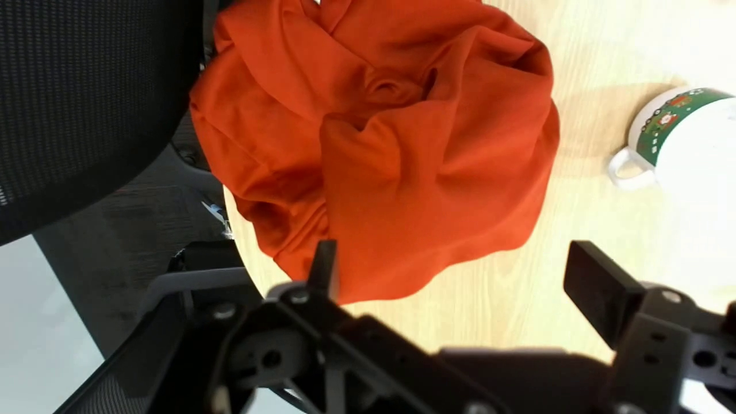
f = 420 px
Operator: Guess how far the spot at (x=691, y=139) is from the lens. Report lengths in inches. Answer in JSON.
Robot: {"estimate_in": 17.5}
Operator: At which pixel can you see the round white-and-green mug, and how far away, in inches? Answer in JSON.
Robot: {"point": [673, 122], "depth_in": 17.5}
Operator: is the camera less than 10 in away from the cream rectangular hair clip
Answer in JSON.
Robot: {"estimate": null}
